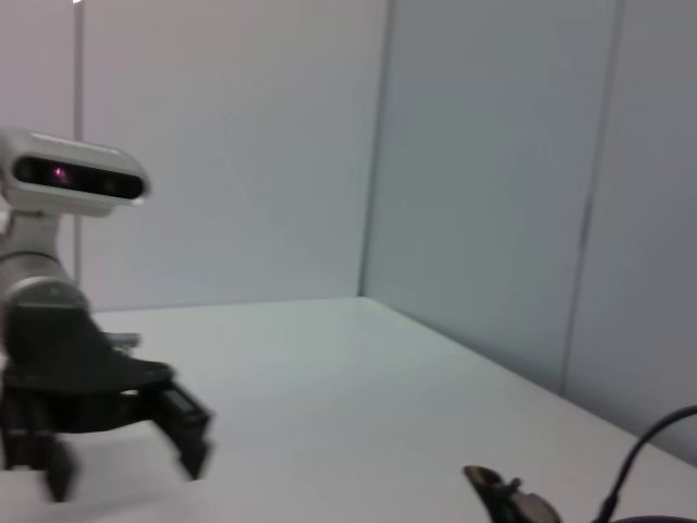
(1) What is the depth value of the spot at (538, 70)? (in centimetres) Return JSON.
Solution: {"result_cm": 71.9}
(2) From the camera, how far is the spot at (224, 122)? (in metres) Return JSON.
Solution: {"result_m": 0.852}
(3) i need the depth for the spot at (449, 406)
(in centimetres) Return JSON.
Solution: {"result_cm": 64.3}
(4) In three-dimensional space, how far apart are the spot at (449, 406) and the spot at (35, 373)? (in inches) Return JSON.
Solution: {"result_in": 15.3}
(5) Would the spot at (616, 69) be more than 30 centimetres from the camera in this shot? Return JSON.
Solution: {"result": true}
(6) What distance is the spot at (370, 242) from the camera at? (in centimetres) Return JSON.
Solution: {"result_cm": 99.7}
